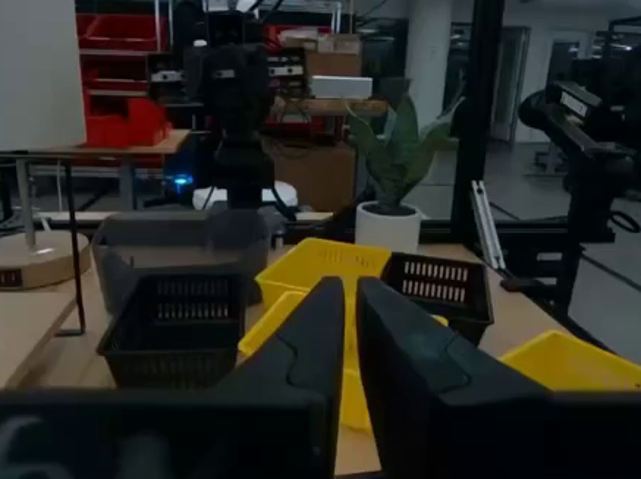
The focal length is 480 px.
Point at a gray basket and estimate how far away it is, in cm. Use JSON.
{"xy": [151, 243], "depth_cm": 72.6}
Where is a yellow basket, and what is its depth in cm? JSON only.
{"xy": [559, 361], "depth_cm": 38.5}
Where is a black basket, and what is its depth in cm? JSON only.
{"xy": [445, 283], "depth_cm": 55.2}
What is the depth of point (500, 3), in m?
0.684
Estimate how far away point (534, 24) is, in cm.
432.3
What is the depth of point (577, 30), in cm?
433.1
